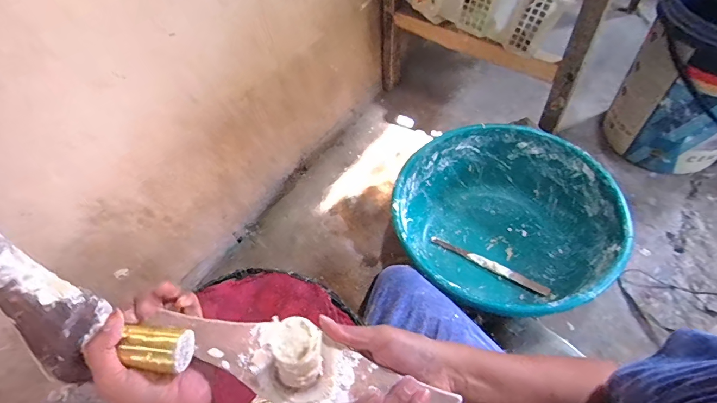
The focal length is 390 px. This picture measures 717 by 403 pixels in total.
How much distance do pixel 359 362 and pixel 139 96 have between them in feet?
1.752

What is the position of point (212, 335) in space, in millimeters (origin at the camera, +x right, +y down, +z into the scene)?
(-130, 119, 347)

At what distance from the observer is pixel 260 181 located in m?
0.936

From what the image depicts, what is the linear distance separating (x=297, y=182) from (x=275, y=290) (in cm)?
48.8

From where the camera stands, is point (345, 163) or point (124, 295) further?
point (345, 163)

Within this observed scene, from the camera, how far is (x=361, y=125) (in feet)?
3.780

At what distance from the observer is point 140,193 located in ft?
2.232

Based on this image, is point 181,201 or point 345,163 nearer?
point 181,201

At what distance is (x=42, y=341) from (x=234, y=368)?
0.456 ft

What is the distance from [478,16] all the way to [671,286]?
27.52 inches

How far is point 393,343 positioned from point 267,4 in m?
0.656

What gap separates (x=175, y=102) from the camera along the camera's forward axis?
2.193ft

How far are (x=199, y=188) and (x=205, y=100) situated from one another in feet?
0.595

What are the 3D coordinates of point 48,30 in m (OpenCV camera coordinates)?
(-0.383, -0.211, 0.481)

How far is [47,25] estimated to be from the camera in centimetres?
47.8

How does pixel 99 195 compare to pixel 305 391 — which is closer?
pixel 305 391

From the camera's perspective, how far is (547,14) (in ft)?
2.459

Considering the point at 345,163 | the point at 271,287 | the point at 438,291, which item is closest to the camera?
the point at 271,287

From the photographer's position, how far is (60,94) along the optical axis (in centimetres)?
52.4

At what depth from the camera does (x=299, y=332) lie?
0.849 feet

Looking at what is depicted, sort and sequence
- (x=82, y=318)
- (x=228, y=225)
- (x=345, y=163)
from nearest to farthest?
(x=82, y=318) → (x=228, y=225) → (x=345, y=163)

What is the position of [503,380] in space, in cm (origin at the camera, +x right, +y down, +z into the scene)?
(14.2, 17.5, 38.1)

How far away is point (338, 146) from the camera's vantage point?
1112 mm
